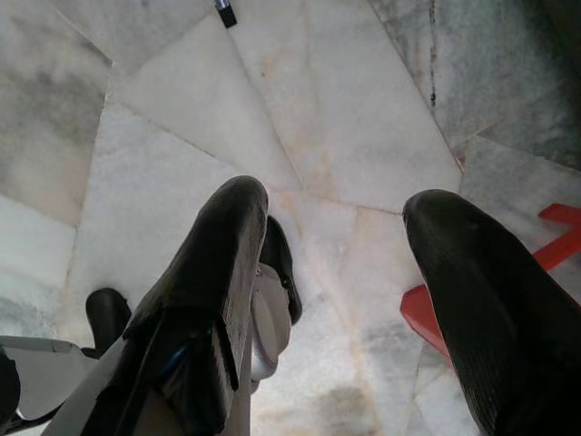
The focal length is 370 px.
How far into the scene is the point at column 382, row 195, counting from the camera in inches? Format: JSON
Answer: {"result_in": 24.9}
Could you check which is nearer to the camera, the point at column 13, row 399 or the point at column 99, row 203? Format: JSON
Answer: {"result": "point at column 13, row 399"}
How far apart are the point at column 99, row 203 and the point at column 94, row 129 in real space, point to point in inches? Format: JSON
Answer: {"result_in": 5.0}
So how far away from us is the point at column 322, row 322 in this picture in inches? Format: JSON
Answer: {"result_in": 25.5}
How much distance separates the camera from the point at column 422, row 85 in inches? Format: JSON
Answer: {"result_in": 24.5}
What's the length of the vector from the point at column 89, row 176 to the point at column 13, row 399 in inches? Format: JSON
Answer: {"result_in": 15.4}
Depth of the point at column 94, row 129 from the viewer in inches? Format: JSON
Answer: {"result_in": 24.8}
